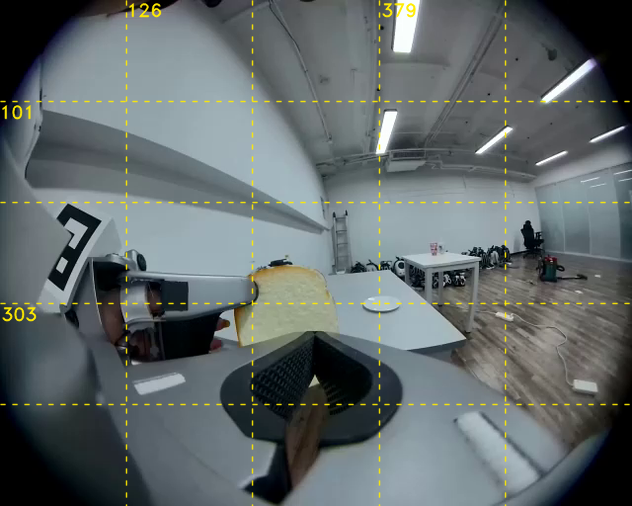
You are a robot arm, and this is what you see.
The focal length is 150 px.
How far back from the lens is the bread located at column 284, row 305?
0.11 m.

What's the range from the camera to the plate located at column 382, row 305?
0.56 m.

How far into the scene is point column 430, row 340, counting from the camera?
0.30 m.

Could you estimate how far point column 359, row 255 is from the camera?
3.89 m.

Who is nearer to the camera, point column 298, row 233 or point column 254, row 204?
Point column 254, row 204.

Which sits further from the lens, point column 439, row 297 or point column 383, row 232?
Point column 383, row 232.

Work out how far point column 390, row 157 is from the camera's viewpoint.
2.95 m.

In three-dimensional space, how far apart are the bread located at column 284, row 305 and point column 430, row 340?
0.41 m.

